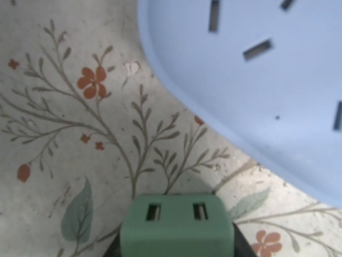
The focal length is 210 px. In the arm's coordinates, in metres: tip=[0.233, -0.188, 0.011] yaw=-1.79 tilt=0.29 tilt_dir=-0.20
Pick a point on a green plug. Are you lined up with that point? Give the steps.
Green plug: at (175, 249)
Spot straight below the gripper: (176, 237)
Error right in the image ≈ -0.001 m
Error up in the image ≈ 0.012 m, ignoring height (the point only appears below the landing spot because of the viewpoint)
Image right, in the arm's axes = (cos(yaw), sin(yaw)) = (cos(-1.79), sin(-1.79)) = (-0.217, -0.976)
Image up, in the arm's axes = (-sin(yaw), cos(yaw)) = (0.976, -0.217)
Move = error right × image right + error up × image up = -0.001 × (-0.217, -0.976) + 0.012 × (0.976, -0.217) = (0.012, -0.002) m
Goal = tip + move = (0.233, -0.188) + (0.012, -0.002) = (0.245, -0.190) m
Distance to move = √(0.012² + (-0.002)²) = 0.012 m
Lined up (within 0.02 m)? 0.012 < 0.02, so yes
